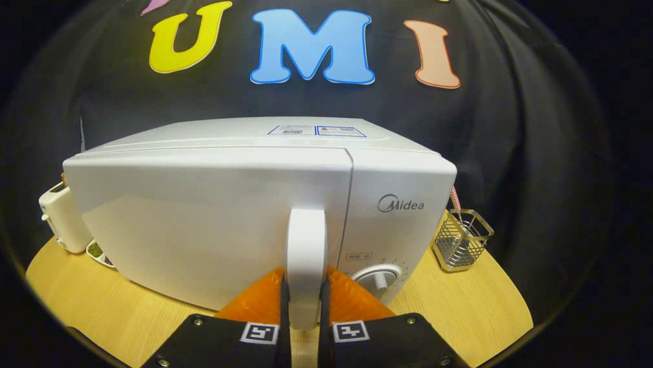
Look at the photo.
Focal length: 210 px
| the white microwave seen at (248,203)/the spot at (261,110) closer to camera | the white microwave seen at (248,203) |
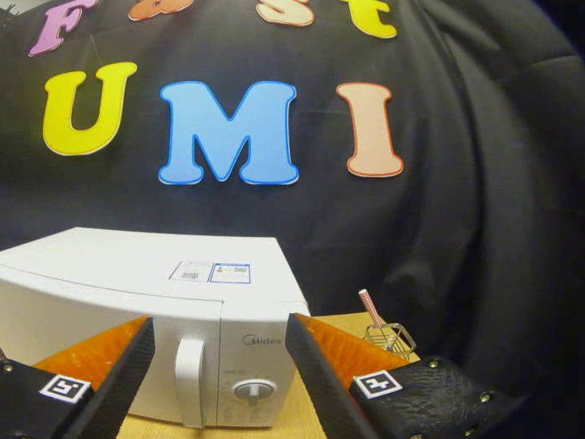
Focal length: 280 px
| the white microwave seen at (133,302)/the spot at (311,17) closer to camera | the white microwave seen at (133,302) |
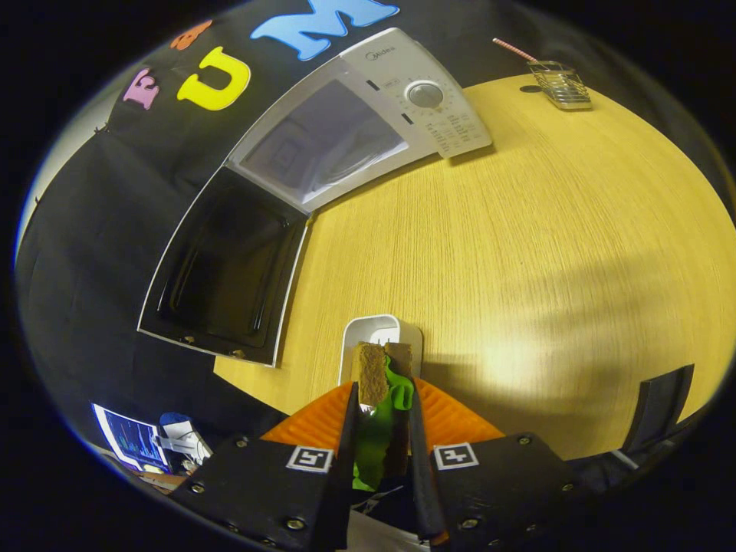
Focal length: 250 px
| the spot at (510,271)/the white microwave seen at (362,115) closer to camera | the spot at (510,271) |
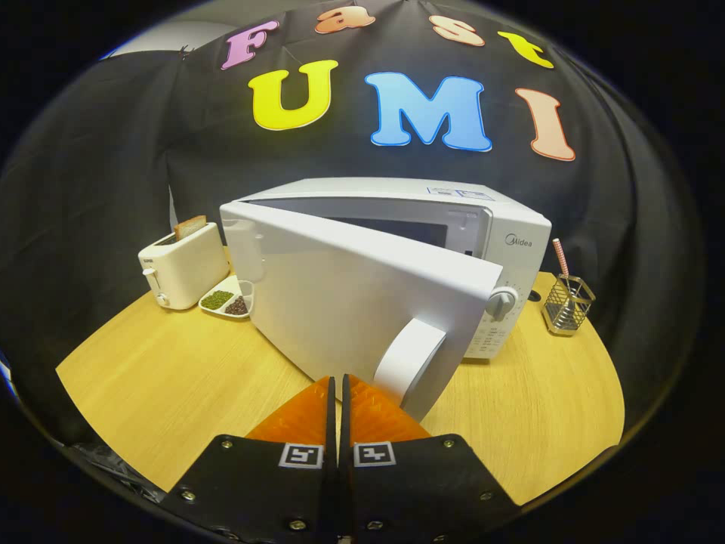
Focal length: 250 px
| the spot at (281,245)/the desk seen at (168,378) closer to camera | the spot at (281,245) |
